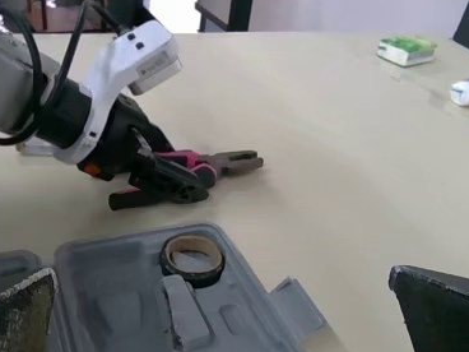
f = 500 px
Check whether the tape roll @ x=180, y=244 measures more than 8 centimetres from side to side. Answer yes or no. no
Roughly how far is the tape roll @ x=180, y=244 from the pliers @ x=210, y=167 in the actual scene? Roughly 11.2 centimetres.
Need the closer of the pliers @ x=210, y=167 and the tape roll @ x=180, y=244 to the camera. Looks like the tape roll.
